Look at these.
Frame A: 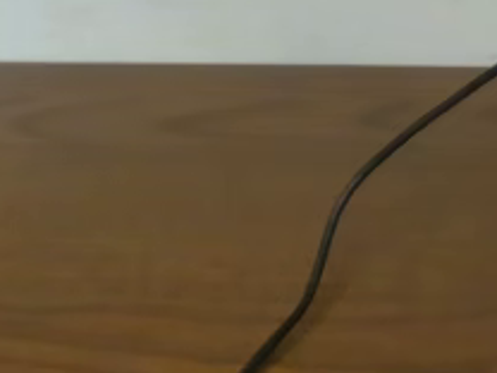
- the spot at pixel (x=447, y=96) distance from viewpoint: 21.6 inches.
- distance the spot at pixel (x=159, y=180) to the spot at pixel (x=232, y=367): 6.6 inches.
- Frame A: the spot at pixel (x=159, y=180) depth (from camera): 18.8 inches.
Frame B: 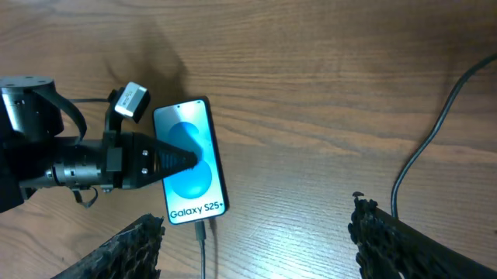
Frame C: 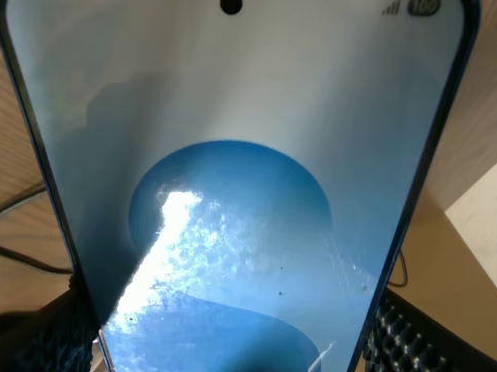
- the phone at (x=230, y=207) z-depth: 2.8 inches.
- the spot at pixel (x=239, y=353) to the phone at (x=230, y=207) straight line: 2.1 inches.
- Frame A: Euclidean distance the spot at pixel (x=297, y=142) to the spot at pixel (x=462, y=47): 6.9 inches.
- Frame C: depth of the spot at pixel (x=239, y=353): 3.8 inches.
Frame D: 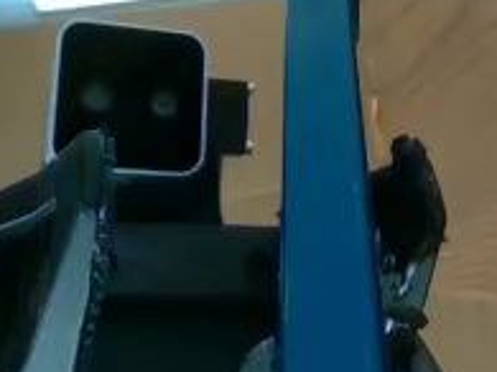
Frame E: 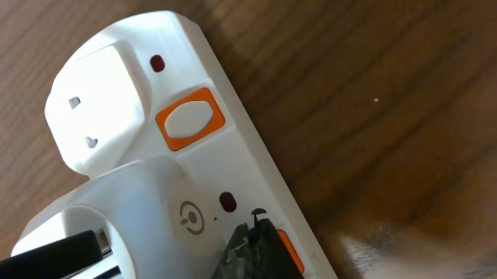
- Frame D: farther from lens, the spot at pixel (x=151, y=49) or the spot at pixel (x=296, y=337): The spot at pixel (x=151, y=49).
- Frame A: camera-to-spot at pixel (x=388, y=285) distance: 14.9 inches.
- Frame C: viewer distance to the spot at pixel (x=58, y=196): 2.7 inches.
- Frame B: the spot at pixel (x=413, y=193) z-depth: 9.5 inches.
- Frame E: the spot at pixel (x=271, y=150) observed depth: 4.7 inches.
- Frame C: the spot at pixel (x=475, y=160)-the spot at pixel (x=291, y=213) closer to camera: The spot at pixel (x=291, y=213).
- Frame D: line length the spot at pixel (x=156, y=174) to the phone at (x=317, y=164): 5.8 inches.
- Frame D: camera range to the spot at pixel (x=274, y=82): 35.4 inches.
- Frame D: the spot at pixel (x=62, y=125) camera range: 8.7 inches.
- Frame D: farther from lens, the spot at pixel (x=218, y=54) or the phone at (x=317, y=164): The spot at pixel (x=218, y=54).
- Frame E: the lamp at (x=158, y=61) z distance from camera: 4.3 inches.
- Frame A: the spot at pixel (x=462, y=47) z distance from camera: 23.1 inches.
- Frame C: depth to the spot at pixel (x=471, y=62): 10.4 inches.
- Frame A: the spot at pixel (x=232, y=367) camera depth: 13.4 inches.
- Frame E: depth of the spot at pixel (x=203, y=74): 4.2 inches.
